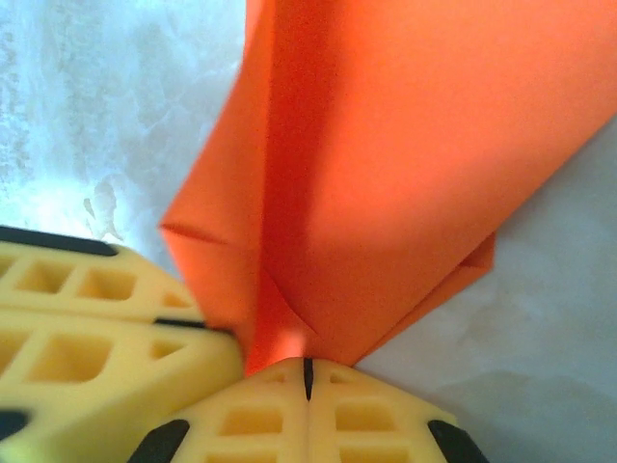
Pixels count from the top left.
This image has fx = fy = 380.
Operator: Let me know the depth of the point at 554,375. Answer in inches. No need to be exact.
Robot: 2 in
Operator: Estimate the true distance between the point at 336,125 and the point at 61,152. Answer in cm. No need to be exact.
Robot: 19 cm
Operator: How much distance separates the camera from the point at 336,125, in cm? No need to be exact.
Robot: 7 cm
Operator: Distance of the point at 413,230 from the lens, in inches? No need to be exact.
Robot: 3 in
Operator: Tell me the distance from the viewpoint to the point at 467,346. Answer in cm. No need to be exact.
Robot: 7 cm
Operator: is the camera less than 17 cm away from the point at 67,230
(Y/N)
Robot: N
